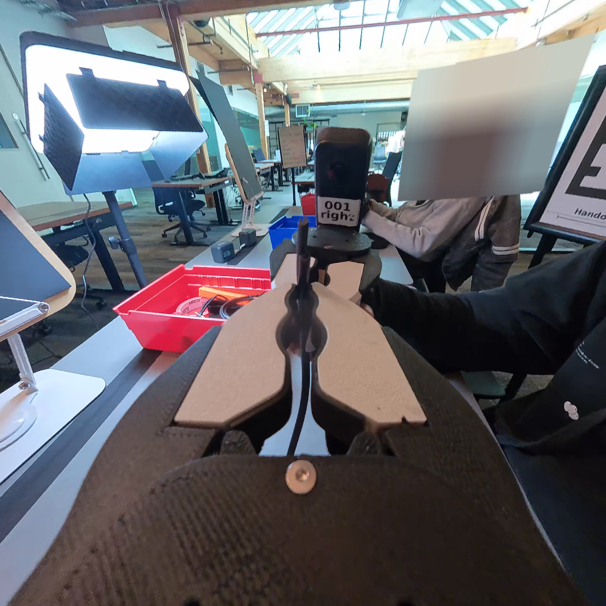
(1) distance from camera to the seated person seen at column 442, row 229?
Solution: 930 millimeters.
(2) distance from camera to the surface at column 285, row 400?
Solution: 72 millimeters.
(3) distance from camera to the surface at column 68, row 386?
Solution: 438 millimeters.
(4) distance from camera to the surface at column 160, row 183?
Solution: 3063 millimeters.
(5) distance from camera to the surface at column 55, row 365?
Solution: 490 millimeters.
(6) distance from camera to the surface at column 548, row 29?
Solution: 4250 millimeters.
